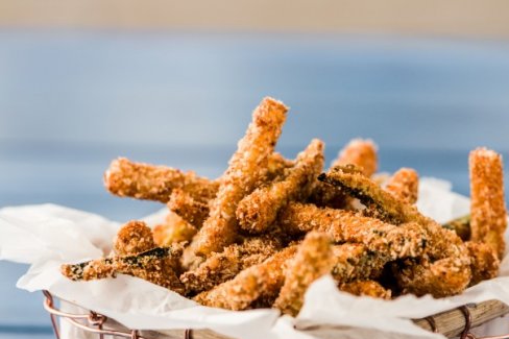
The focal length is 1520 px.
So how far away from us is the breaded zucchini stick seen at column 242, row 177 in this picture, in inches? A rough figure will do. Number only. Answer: 27
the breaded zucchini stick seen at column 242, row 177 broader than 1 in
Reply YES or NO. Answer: NO
